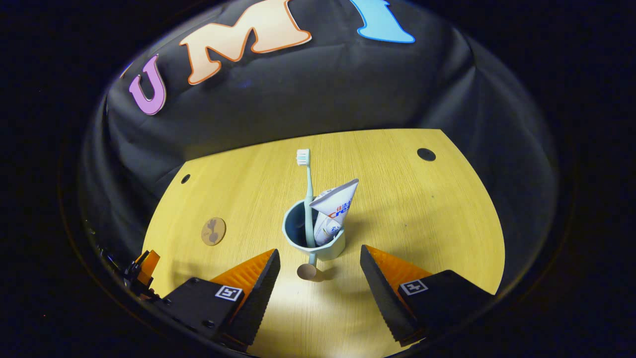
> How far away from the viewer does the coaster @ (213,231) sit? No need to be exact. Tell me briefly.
The depth of the coaster @ (213,231) is 0.30 m.
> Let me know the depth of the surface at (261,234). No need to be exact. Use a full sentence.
The distance between the lens and the surface at (261,234) is 0.29 m.
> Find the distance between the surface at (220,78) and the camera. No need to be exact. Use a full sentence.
The range from the camera to the surface at (220,78) is 0.28 m.
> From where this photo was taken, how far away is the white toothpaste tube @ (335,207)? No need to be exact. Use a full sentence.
Looking through the camera, the white toothpaste tube @ (335,207) is about 0.14 m away.
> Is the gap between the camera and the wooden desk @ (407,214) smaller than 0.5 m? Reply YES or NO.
YES
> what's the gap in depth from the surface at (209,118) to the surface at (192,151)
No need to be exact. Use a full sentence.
Along the viewing axis, the surface at (192,151) lies beyond the surface at (209,118) by 0.11 m.
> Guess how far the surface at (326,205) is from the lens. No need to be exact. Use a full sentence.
The distance between the lens and the surface at (326,205) is 0.13 m.
